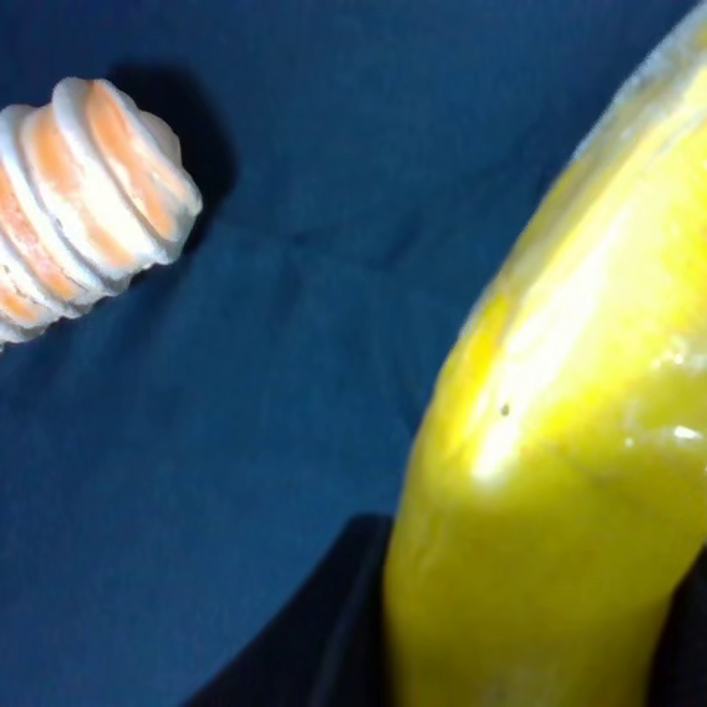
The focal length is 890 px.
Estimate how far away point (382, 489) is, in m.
0.305
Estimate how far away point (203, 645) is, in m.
0.313
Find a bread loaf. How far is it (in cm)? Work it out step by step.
Location: (81, 199)
Edges: (101, 80), (101, 299)
Size in pixels = 299 - 80 = 219 px
True size: about 6.2 cm
Distance = focal length * true size / size in pixels = 890 * 6.2 / 219 = 25.2 cm
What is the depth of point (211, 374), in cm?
30.8
